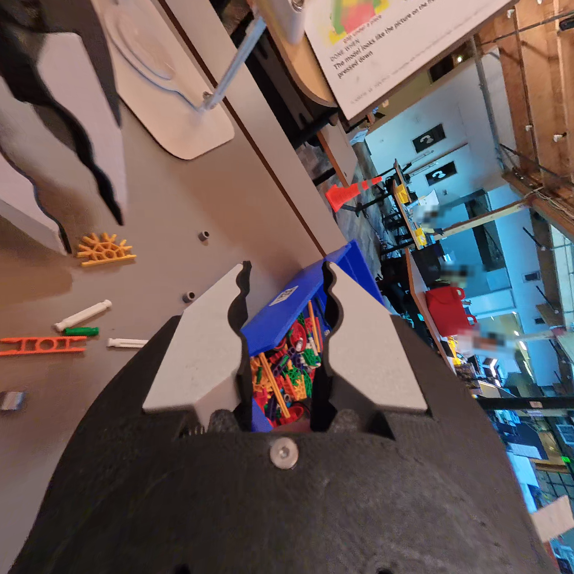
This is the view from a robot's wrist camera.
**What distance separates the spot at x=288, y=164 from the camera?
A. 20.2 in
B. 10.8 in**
A. 20.2 in

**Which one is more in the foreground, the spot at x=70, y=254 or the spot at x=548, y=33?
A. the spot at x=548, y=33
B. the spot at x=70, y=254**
B. the spot at x=70, y=254

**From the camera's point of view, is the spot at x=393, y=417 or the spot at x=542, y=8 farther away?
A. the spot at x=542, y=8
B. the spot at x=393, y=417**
A. the spot at x=542, y=8

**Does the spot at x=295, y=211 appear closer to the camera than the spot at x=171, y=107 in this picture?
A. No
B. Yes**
A. No

